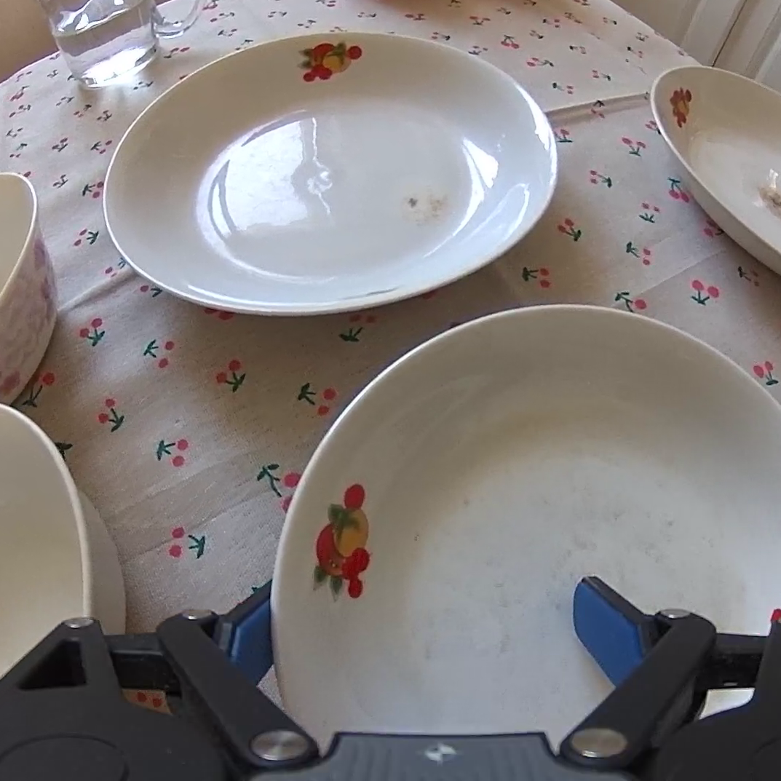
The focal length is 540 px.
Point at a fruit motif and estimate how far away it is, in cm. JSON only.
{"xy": [342, 557], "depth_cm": 14.0}
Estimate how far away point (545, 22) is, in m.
0.289
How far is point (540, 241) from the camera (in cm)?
21.3
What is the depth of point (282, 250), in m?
0.199
